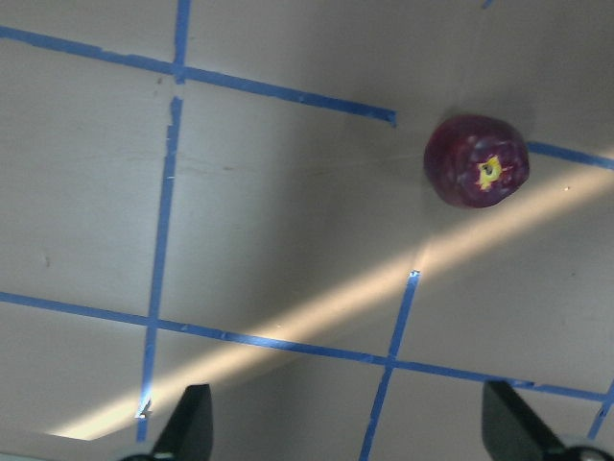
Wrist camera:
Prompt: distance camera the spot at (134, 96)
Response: 377 mm.

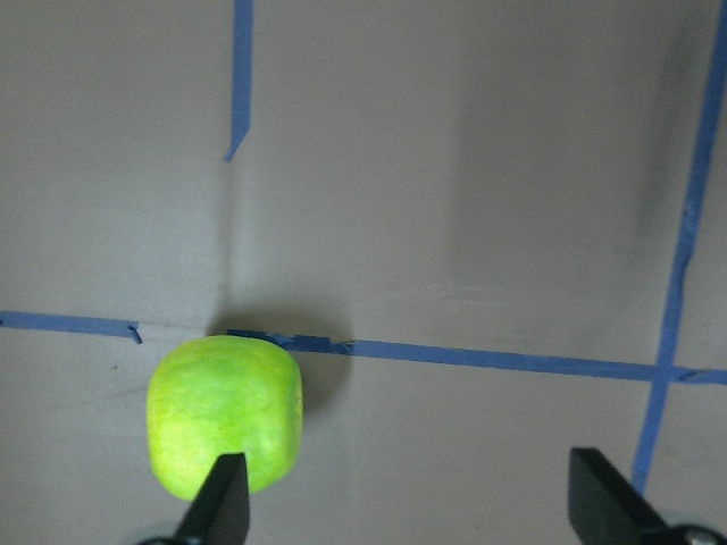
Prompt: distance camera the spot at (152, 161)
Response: 283 mm.

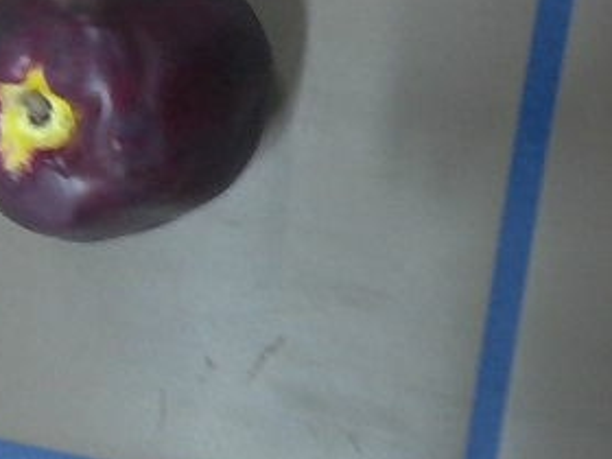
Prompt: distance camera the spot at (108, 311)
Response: 322 mm.

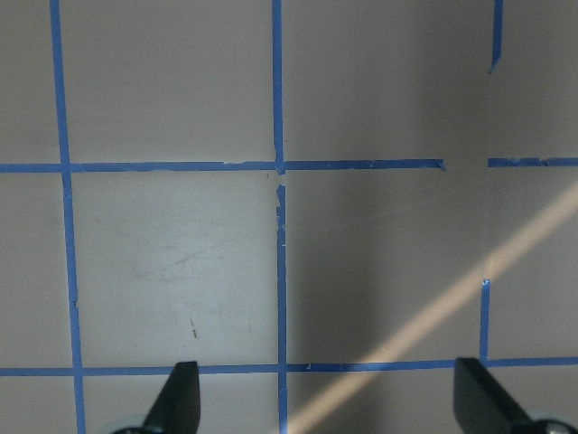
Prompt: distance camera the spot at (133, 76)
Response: 459 mm.

